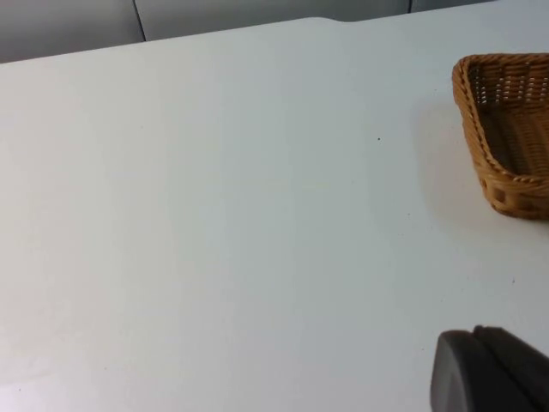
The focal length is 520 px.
Which one is more in the foreground, the spot at x=429, y=128 or the spot at x=189, y=245?
the spot at x=189, y=245
Tell me how far into the scene the spot at x=319, y=253 sits, measured from the camera. Answer in centimetres.
48.9 centimetres
which one is more distant the spot at x=143, y=399 or the spot at x=436, y=165
the spot at x=436, y=165
The spot at x=127, y=372 or the spot at x=494, y=117: which one is nearer the camera?
the spot at x=127, y=372
